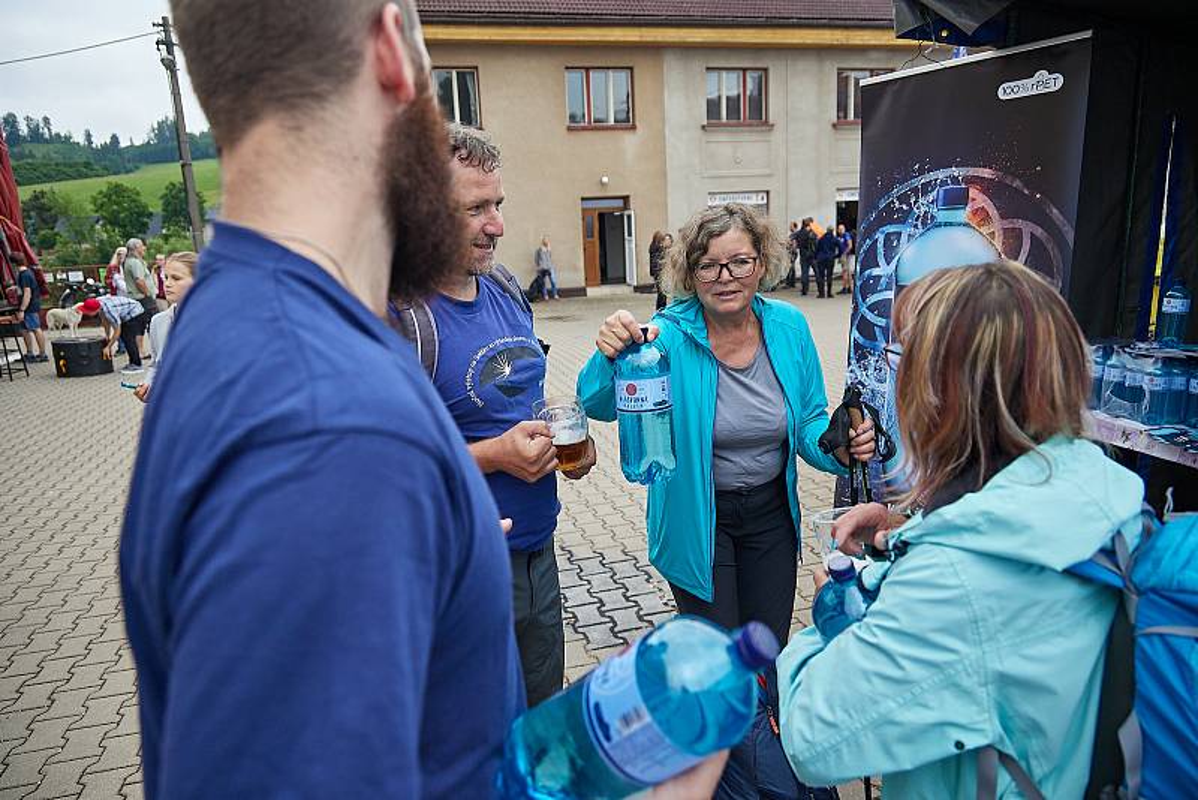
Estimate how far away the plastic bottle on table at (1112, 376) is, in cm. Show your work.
Edge pixels: (1118, 346), (1110, 414)
Physical size ≈ 31.1 cm
Size in pixels = sqrt((1118 - 1110)^2 + (414 - 346)^2) = 68 px
Focal length ≈ 760 px
Depth = focal length * physical size / size in pixels = 760 * 31.1 / 68 = 347.6 cm
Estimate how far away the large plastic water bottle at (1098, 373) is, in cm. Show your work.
Edge pixels: (1102, 344), (1098, 409)
Physical size ≈ 30.5 cm
Size in pixels = sqrt((1102 - 1098)^2 + (409 - 344)^2) = 65 px
Depth = focal length * physical size / size in pixels = 760 * 30.5 / 65 = 356.6 cm
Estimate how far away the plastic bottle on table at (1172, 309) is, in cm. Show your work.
Edge pixels: (1179, 280), (1171, 346)
Physical size ≈ 31.6 cm
Size in pixels = sqrt((1179 - 1171)^2 + (346 - 280)^2) = 66 px
Depth = focal length * physical size / size in pixels = 760 * 31.6 / 66 = 363.9 cm
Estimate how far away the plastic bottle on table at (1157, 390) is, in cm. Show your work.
Edge pixels: (1163, 357), (1158, 426)
Physical size ≈ 29.8 cm
Size in pixels = sqrt((1163 - 1158)^2 + (426 - 357)^2) = 69 px
Depth = focal length * physical size / size in pixels = 760 * 29.8 / 69 = 328.2 cm
